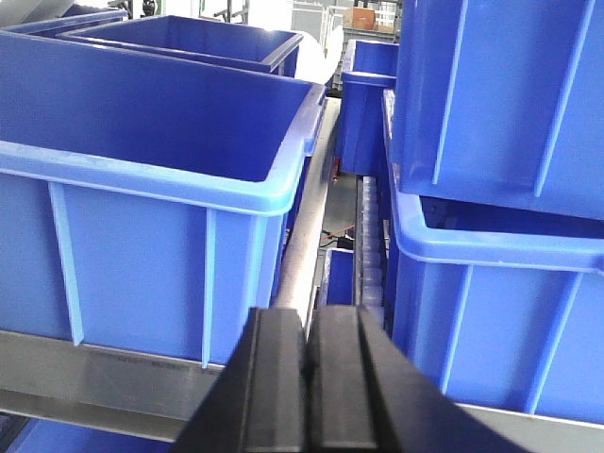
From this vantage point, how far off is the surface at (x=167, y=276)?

Somewhere near 31.9 centimetres.

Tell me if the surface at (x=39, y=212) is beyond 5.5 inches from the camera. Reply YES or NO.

YES

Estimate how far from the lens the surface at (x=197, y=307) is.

Looks like 32.7 centimetres.

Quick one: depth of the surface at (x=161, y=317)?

Roughly 33.7 centimetres from the viewpoint.

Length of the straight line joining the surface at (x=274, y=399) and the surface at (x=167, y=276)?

It's about 25.6 centimetres.

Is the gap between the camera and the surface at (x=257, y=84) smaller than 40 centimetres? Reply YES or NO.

NO

